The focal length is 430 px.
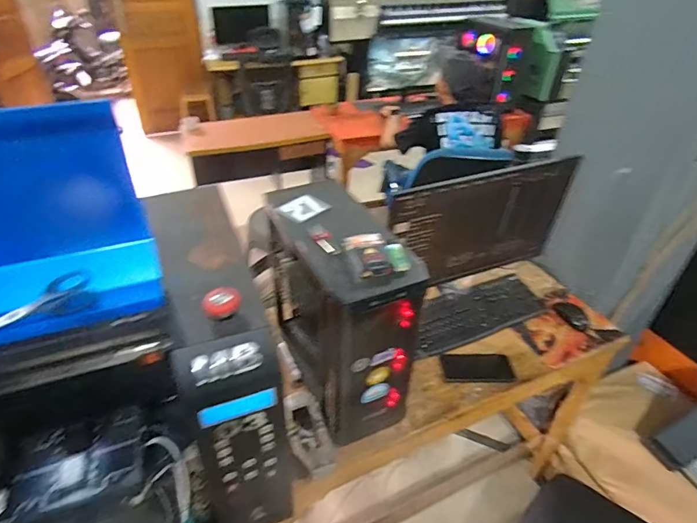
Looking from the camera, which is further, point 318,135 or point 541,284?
point 318,135

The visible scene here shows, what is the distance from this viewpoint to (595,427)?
4.888 ft

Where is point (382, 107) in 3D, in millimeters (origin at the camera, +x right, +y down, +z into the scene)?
(200, -942, 2579)

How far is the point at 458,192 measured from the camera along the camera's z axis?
3.343ft

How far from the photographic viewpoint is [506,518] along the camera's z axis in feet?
4.967

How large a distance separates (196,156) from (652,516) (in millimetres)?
2412

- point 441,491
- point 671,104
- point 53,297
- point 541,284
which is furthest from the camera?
point 441,491

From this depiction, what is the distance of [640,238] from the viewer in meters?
1.207

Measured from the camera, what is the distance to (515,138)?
7.852ft

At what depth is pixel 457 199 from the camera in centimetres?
102.9

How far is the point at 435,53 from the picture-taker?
2.508 m

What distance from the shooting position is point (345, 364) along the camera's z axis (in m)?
0.782

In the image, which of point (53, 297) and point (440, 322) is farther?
point (440, 322)

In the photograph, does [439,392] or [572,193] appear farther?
[572,193]

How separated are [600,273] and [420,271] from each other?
833 mm

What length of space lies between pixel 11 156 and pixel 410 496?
5.171 ft

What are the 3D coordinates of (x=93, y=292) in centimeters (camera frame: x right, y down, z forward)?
(-31.1, 3.6, 50.4)

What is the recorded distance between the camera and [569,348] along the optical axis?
1.180 meters

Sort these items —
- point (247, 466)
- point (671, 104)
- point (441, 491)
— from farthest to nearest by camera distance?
point (441, 491)
point (671, 104)
point (247, 466)

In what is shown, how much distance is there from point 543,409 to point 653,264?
69.7 centimetres

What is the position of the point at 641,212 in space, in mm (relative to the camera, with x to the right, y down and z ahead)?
(765, -132, 1178)

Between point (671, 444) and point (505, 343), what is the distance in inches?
24.72

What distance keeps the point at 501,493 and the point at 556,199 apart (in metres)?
1.059
